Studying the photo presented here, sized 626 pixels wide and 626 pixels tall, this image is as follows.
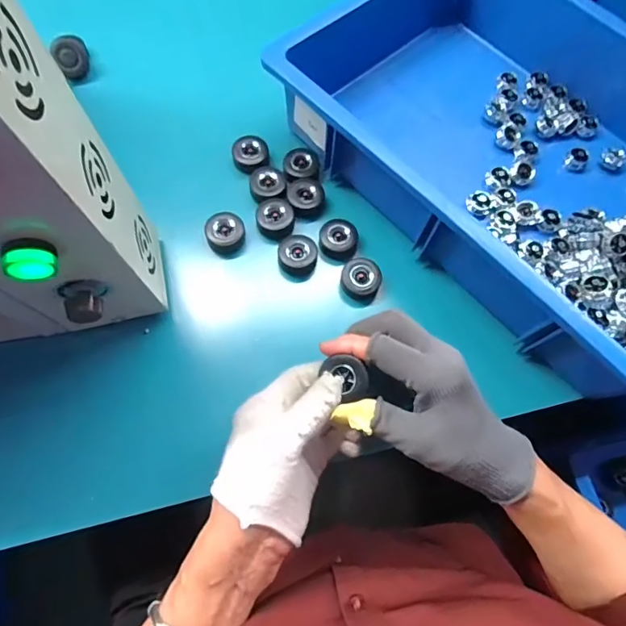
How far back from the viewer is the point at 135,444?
0.63 metres

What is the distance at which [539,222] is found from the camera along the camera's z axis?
0.45m

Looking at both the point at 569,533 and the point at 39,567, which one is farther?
the point at 39,567

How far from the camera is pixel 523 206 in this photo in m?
0.45

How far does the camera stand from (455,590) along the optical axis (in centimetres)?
32.3

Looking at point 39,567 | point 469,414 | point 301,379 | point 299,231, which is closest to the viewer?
point 469,414

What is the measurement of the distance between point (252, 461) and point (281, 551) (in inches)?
2.48

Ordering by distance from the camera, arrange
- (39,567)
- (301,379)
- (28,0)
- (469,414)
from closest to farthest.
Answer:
(469,414)
(301,379)
(28,0)
(39,567)

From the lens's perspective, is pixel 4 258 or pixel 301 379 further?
pixel 301 379

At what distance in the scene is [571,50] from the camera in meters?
0.49

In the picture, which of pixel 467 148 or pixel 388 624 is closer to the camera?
pixel 388 624

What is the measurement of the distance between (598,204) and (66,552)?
1.32 m

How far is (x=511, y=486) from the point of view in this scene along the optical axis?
31.4 centimetres

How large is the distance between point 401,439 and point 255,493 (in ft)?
0.34

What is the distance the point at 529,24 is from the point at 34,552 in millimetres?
1380

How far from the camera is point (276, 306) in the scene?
0.75 metres

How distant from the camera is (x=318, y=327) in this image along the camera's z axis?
74.9 centimetres

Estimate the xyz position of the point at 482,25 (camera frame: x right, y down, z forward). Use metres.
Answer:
(0.203, -0.345, 0.544)

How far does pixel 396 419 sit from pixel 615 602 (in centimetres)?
20.7

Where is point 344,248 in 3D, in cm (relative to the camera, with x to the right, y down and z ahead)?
(3.1, -6.3, 44.4)

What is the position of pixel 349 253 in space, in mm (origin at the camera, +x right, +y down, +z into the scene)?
(36, -59, 449)

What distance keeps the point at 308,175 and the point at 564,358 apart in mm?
298

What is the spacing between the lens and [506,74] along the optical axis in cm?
51.4
